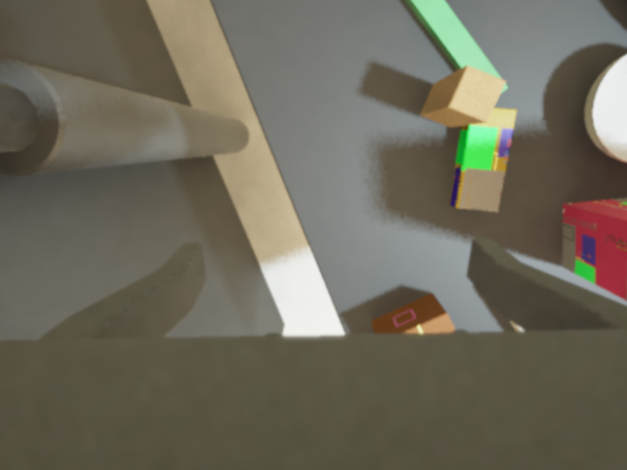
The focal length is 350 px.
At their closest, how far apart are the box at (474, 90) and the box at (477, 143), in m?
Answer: Approximately 0.004 m.
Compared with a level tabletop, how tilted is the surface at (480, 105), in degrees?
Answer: Approximately 0 deg.
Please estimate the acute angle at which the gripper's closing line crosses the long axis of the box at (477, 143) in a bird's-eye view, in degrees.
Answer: Approximately 84 deg.
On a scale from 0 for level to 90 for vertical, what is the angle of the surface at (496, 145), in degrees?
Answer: Approximately 0 deg.
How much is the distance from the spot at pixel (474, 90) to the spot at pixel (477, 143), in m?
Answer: Approximately 0.065 m.
